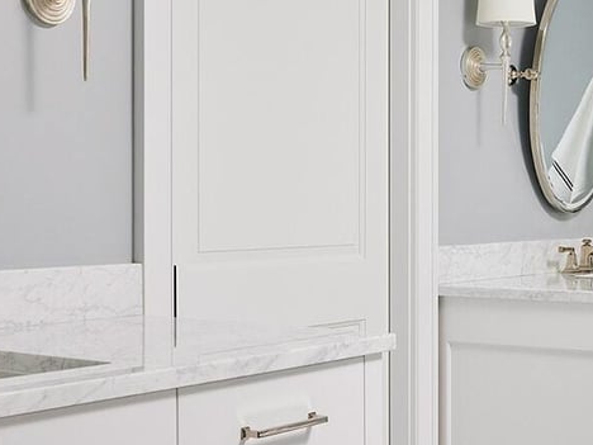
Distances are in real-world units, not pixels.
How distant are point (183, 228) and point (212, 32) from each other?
420 millimetres

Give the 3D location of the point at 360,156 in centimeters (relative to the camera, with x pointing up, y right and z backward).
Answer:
(16, 16, -302)

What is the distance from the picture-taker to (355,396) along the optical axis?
194 cm

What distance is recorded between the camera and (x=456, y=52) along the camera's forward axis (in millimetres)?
3240

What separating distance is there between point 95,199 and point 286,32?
29.2 inches

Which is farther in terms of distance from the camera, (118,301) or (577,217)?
(577,217)

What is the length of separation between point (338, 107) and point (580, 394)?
2.96ft

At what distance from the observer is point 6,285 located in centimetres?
210

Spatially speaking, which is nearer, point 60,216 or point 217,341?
point 217,341

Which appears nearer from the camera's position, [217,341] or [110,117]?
[217,341]

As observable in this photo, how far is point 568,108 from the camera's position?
3.64 m

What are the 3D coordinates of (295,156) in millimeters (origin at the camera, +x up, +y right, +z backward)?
(151, 0, -2833)

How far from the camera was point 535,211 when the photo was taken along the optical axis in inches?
140

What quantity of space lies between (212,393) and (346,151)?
53.7 inches

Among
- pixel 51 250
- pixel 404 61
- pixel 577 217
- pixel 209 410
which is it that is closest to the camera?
pixel 209 410

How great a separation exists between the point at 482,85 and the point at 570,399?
2.98 ft

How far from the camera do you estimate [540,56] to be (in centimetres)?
348

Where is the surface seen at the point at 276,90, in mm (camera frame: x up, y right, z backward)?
(296, -43, -2775)

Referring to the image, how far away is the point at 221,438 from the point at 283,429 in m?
0.12

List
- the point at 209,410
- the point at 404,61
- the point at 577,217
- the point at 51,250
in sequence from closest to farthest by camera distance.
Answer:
the point at 209,410, the point at 51,250, the point at 404,61, the point at 577,217

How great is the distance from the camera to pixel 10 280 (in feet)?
6.92

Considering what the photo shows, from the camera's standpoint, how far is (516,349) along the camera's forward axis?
3024mm

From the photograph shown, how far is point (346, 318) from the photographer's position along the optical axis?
298 centimetres
